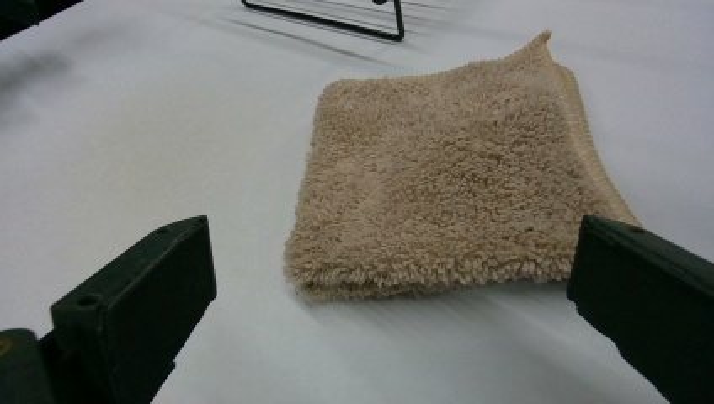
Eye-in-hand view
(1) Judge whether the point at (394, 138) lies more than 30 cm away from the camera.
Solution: no
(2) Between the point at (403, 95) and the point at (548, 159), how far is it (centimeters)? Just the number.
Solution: 8.1
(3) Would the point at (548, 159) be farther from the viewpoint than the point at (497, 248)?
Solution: yes
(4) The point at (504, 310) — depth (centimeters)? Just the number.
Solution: 13.2
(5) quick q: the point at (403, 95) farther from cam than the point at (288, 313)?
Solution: yes
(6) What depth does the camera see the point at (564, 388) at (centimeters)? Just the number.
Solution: 11.4
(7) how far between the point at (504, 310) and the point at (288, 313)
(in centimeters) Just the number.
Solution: 8.4
